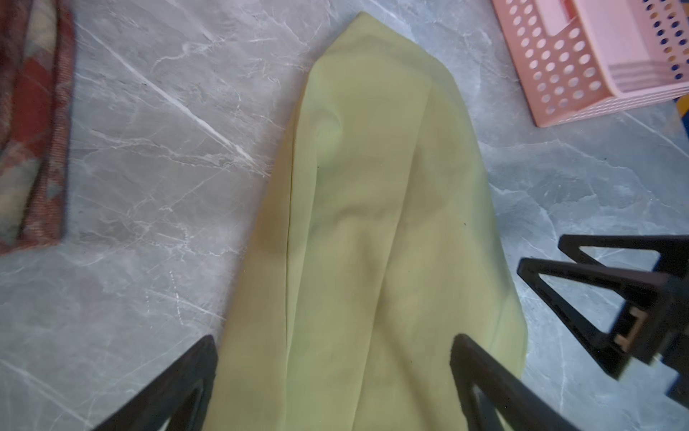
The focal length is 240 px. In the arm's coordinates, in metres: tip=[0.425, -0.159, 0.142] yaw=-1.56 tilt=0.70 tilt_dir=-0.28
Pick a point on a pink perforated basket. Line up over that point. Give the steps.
Pink perforated basket: pixel (585, 61)
Spot straight below the gripper: (299, 302)
Error right in the picture ≈ 0.293 m
Error up in the picture ≈ 0.227 m
Picture right, in the arm's axes = (cos(yaw), sin(yaw)) = (cos(-1.56), sin(-1.56)) = (0.011, -1.000)
Picture up, in the arm's axes = (-sin(yaw), cos(yaw)) = (1.000, 0.011)
Move = error right × picture right + error up × picture up = 0.293 × (0.011, -1.000) + 0.227 × (1.000, 0.011) = (0.230, -0.291) m
Target = tip + move = (0.425, -0.159) + (0.230, -0.291) = (0.655, -0.450) m
Length of the move = √(0.230² + (-0.291)²) = 0.371 m
Already lined up (within 0.02 m)? 0.371 ≥ 0.02, so no
